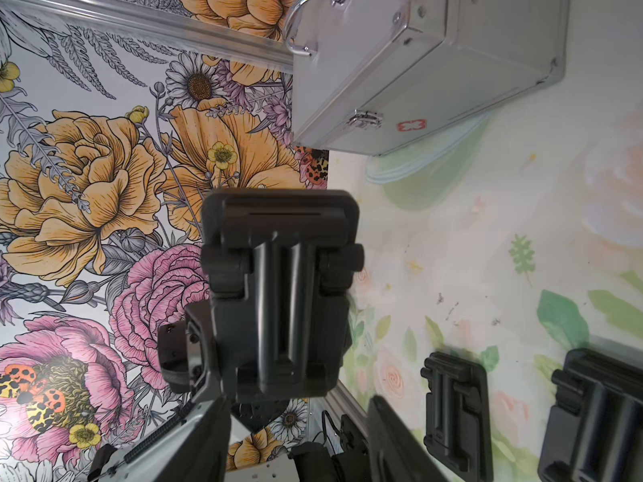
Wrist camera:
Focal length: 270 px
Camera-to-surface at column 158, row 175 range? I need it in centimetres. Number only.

57.8

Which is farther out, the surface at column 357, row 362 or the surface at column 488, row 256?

surface at column 357, row 362

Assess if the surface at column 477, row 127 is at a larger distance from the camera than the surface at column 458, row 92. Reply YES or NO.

YES.

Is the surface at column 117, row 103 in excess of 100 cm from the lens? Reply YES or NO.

NO.

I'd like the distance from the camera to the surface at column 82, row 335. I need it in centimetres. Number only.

55.2

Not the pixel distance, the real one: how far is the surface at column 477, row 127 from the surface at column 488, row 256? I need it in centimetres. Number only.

13.2

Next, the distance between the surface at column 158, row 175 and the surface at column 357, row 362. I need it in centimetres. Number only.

56.3

